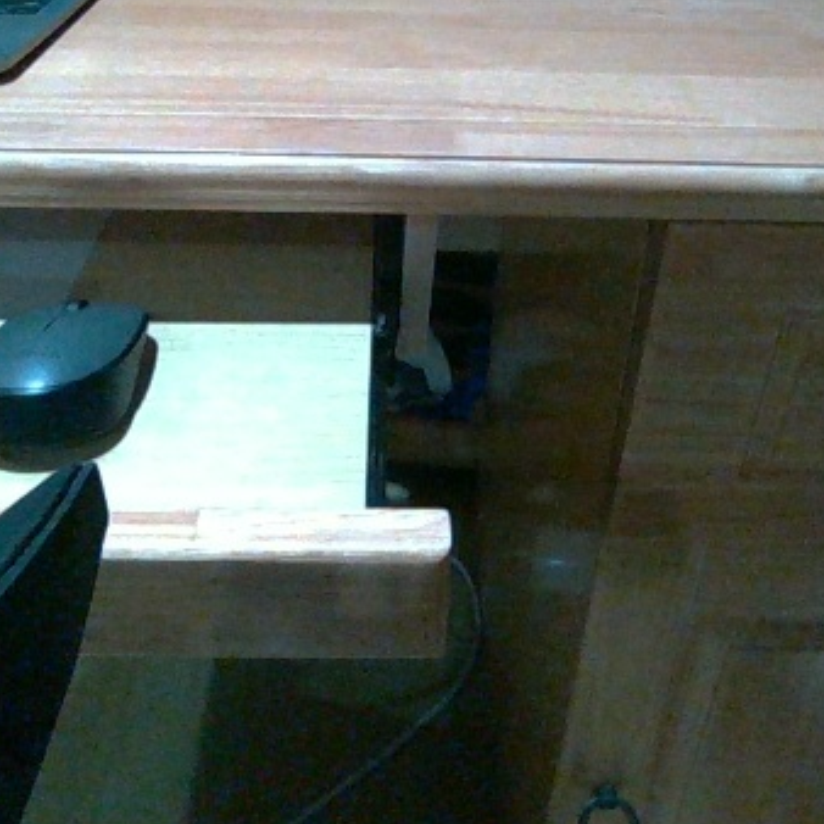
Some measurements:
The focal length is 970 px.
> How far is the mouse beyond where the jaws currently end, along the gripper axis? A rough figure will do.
20 centimeters.
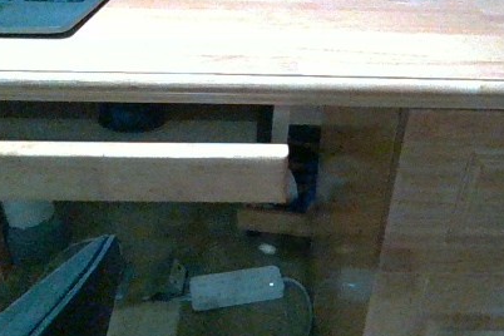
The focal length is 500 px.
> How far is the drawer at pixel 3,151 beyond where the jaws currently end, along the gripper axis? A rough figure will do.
22 centimeters.
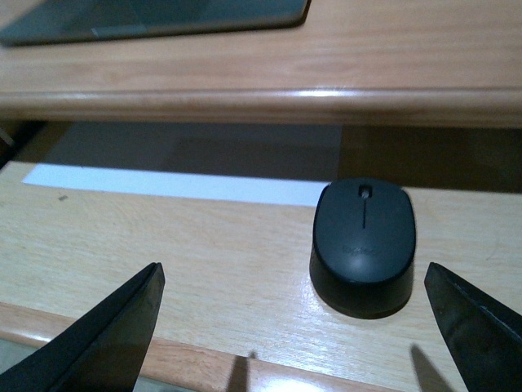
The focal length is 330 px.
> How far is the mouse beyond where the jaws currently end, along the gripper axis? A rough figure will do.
7 centimeters.
